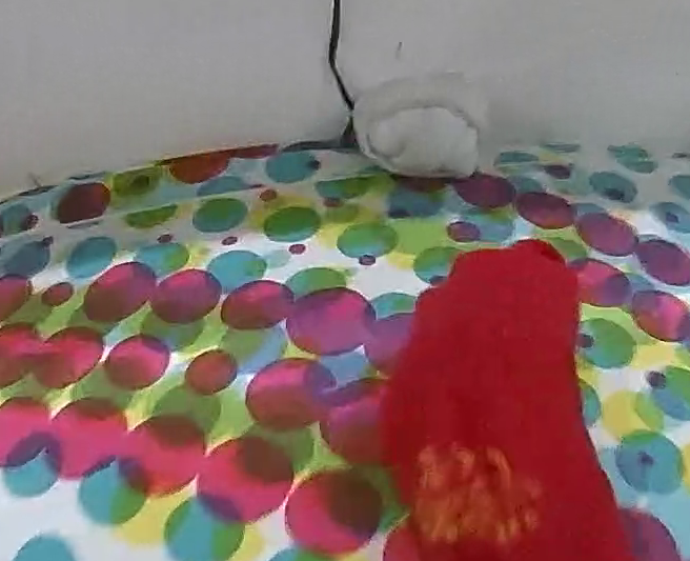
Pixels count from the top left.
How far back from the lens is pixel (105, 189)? 30.1 cm.
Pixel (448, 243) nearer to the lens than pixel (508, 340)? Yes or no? No.
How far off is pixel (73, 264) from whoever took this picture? 26.6 cm.
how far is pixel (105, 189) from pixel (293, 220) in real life 10.0 cm.
